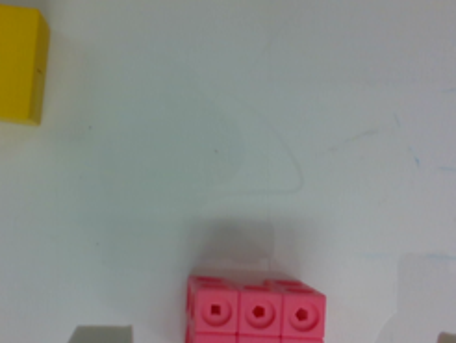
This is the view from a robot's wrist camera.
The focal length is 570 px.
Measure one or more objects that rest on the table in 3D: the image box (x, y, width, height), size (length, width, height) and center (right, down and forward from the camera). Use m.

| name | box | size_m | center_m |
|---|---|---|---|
| pink linking cube block | [187, 276, 52, 58] | [0.021, 0.021, 0.039] | [-0.010, 0.062, 0.272] |
| pink linking cube block | [267, 280, 59, 59] | [0.023, 0.020, 0.040] | [0.030, 0.065, 0.278] |

